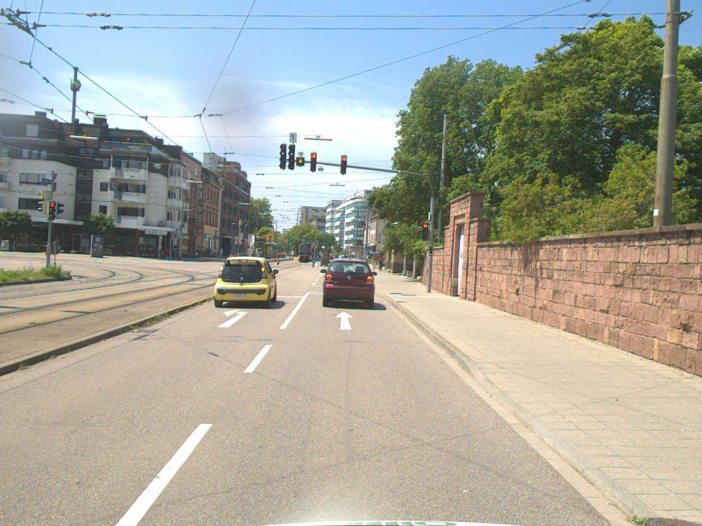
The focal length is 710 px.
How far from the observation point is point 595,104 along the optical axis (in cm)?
2944

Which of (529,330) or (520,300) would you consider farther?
(520,300)

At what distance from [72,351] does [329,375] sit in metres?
4.61

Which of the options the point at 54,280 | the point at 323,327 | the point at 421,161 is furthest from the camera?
the point at 421,161

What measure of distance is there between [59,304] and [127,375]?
10038 millimetres

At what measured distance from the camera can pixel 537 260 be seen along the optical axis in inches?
684

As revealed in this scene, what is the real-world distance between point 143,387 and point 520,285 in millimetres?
12709

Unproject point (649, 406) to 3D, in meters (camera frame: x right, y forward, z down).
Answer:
(3.13, 7.40, 1.44)

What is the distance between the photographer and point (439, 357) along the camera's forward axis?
11.1 meters

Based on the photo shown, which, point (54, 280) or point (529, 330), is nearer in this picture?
point (529, 330)

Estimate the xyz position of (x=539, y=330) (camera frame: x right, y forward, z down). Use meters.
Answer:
(3.88, 14.54, 1.33)

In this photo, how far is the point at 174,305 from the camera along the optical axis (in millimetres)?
19363

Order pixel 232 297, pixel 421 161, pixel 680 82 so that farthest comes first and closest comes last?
pixel 421 161, pixel 232 297, pixel 680 82

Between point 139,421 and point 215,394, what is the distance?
4.78 ft

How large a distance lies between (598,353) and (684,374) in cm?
180

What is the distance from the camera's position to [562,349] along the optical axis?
37.4ft

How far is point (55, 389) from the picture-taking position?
8.20 m

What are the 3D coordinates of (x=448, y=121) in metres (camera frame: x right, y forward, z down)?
(5.69, 41.27, -7.87)

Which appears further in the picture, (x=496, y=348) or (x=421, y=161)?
(x=421, y=161)

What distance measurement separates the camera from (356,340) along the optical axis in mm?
13203

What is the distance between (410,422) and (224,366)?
4.03 m

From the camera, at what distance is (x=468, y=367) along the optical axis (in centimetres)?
1005

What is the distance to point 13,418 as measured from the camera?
6.68 meters
